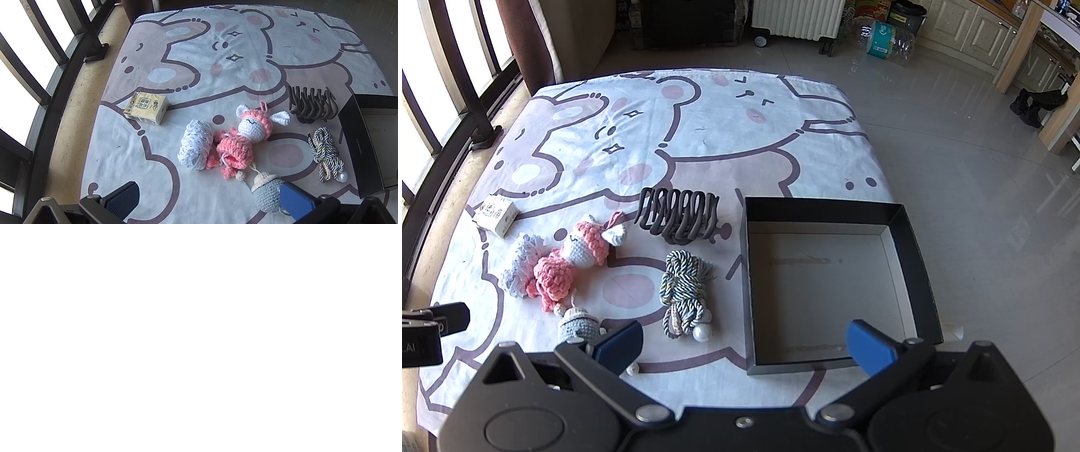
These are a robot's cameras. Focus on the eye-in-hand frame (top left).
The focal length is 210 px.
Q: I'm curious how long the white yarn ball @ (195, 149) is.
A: 0.083 metres.
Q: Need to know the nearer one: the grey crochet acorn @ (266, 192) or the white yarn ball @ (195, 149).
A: The grey crochet acorn.
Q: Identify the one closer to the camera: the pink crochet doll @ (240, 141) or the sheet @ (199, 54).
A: The pink crochet doll.
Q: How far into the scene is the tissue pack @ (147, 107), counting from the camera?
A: 0.383 metres.
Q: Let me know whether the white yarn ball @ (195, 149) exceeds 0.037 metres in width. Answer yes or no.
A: Yes.
